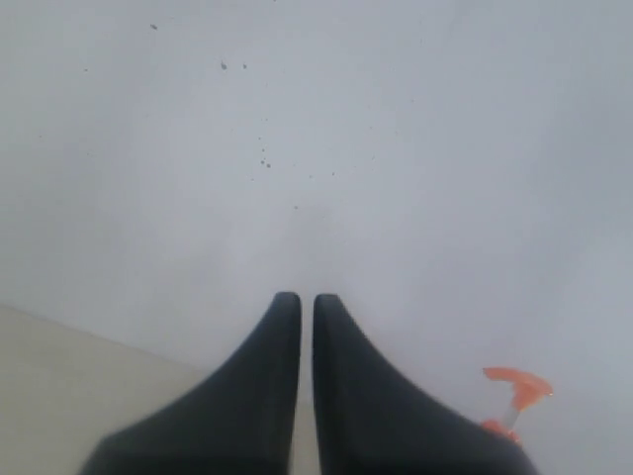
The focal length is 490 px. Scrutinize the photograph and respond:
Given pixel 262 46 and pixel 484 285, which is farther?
pixel 484 285

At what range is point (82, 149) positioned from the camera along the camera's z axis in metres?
0.63

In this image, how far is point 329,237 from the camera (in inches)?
27.41

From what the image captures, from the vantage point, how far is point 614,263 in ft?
2.43

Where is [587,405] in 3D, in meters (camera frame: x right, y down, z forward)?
(0.449, 0.311, 0.807)

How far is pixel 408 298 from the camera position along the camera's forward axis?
72.8cm

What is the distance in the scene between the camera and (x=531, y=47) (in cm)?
63.5

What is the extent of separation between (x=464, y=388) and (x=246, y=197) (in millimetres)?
460

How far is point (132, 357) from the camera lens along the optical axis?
69.0 centimetres

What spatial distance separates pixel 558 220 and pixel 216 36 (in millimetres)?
538

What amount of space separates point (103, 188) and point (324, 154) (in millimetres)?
295

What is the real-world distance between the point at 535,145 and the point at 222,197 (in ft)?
1.43

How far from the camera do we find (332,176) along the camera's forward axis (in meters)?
0.67

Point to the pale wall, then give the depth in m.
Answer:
(316, 148), 0.658 m

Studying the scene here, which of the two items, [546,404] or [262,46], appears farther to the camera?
[546,404]

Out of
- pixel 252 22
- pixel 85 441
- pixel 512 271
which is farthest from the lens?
pixel 512 271

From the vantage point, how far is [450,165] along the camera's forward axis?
677mm

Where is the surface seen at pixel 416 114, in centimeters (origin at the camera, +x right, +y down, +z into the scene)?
(13.7, -13.6, 65.2)
